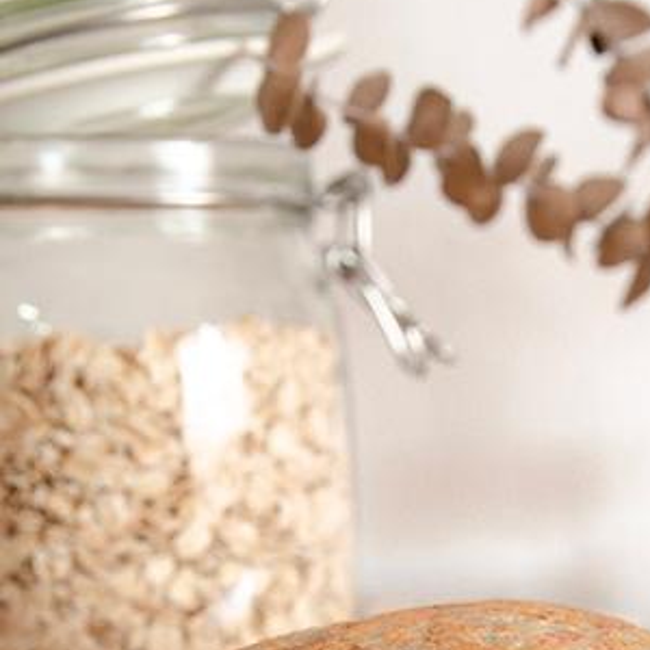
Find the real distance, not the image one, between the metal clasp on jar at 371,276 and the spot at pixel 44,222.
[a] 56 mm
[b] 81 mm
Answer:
[b]
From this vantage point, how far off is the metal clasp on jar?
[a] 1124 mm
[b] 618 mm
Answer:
[b]
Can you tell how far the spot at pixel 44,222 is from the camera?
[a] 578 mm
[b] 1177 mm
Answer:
[a]
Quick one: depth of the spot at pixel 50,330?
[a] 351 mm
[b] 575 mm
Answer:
[b]
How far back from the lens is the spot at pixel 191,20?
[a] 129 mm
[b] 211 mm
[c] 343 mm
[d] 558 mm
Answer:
[d]
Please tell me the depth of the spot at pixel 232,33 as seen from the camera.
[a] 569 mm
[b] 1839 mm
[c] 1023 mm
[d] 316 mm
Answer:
[a]
